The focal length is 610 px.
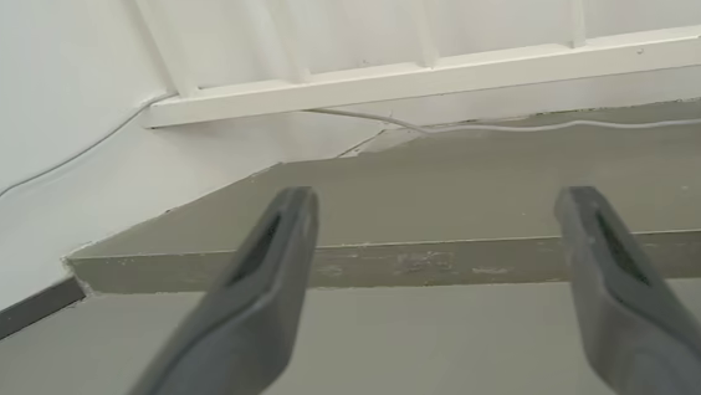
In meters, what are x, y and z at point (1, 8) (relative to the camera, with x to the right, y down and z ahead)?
(-0.459, -0.252, 0.831)

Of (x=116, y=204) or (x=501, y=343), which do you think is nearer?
(x=501, y=343)

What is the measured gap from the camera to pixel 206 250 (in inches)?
36.57

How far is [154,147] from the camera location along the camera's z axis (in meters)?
0.999

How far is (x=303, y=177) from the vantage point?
1.029 m

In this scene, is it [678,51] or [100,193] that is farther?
[100,193]

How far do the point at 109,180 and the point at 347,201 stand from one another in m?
0.378

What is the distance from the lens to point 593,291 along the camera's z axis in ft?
0.280

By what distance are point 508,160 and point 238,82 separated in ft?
1.512

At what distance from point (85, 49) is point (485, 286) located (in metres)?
0.655

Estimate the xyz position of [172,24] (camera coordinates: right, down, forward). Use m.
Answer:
(-0.254, -0.251, 0.890)

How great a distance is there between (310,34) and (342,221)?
351mm

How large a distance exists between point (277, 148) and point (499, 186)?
42.8 cm

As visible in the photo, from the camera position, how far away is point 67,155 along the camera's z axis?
0.948 m

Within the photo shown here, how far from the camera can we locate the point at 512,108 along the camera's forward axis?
1.002 m

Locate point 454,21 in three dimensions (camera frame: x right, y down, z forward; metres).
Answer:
(0.174, -0.292, 0.976)

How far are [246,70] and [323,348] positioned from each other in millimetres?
480

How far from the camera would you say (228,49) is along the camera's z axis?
98.6 cm

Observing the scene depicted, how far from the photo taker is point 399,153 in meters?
0.999

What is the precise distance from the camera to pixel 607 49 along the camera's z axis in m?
0.702
